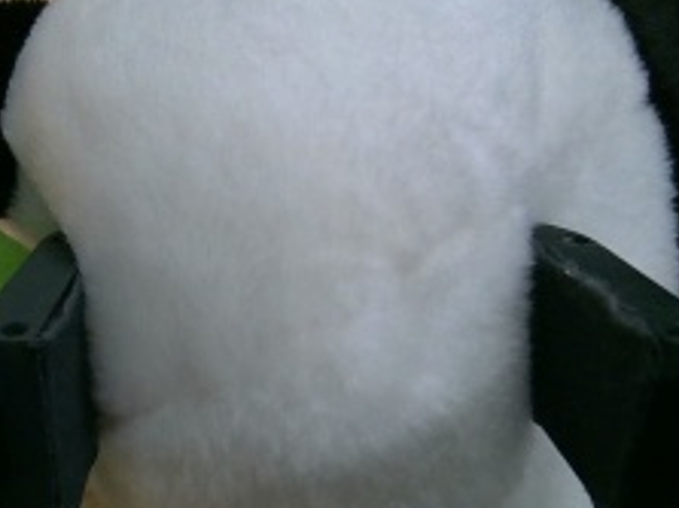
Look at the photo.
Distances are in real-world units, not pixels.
the spot at x=175, y=59 / the spot at x=476, y=205 distance - 4.8 centimetres
depth at the spot at x=175, y=59 - 9.1 centimetres
depth reading for the spot at x=239, y=284 - 9.0 centimetres
closer to viewer the spot at x=656, y=59 vs the spot at x=98, y=1 - the spot at x=98, y=1
distance from camera to the spot at x=503, y=238 - 9.3 centimetres
